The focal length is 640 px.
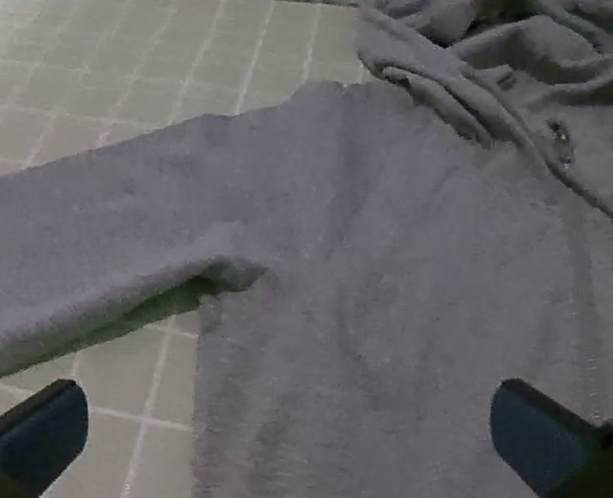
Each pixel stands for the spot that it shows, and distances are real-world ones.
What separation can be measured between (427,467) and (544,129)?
0.840 feet

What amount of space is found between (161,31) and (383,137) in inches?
7.74

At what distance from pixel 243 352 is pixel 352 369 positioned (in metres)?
0.051

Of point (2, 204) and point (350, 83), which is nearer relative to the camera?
point (2, 204)

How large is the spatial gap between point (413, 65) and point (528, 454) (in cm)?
34.7

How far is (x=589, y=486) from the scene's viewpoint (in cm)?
7.9

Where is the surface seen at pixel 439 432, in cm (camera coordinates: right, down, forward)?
(6.0, 8.3, 27.8)

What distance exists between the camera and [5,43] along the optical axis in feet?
1.415

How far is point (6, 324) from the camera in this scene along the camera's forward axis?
284 mm

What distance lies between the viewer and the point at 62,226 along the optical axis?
13.15 inches

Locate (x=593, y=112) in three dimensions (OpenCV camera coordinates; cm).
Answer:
(22.3, -10.4, 45.0)

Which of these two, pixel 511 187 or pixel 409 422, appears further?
pixel 511 187

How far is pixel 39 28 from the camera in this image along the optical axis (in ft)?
1.466

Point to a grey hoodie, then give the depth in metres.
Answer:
(376, 230), 0.348 metres

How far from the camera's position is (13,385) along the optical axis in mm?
273

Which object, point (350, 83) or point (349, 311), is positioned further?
point (350, 83)

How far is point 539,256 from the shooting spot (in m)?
0.349

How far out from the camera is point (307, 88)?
0.418 metres

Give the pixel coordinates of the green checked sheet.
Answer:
(33, 67)
